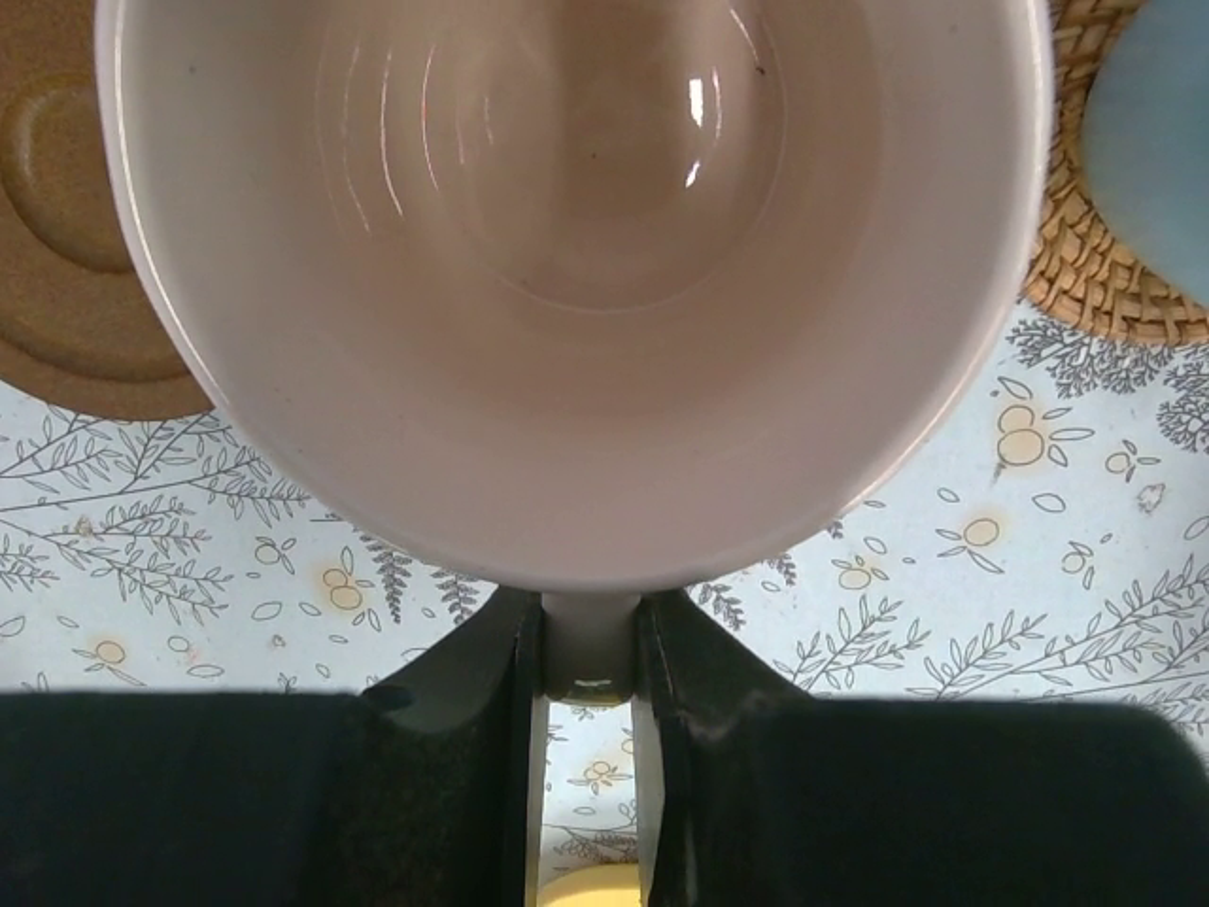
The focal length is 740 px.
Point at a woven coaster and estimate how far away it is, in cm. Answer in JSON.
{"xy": [1089, 282], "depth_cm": 15.7}
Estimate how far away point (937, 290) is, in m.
0.091
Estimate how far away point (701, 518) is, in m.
0.096
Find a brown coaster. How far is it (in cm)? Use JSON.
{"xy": [85, 344], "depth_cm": 17.0}
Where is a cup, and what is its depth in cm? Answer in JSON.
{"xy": [590, 291], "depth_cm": 15.2}
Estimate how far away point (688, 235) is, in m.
0.150
